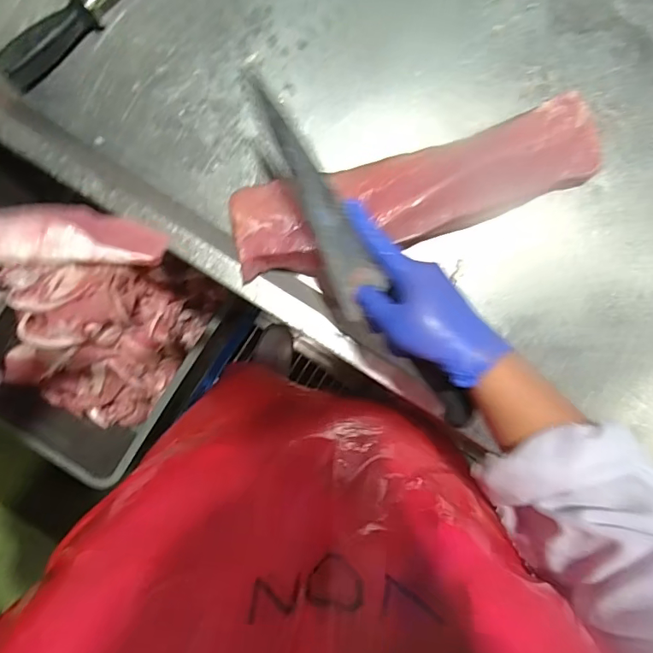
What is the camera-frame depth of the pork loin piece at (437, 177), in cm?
50.7
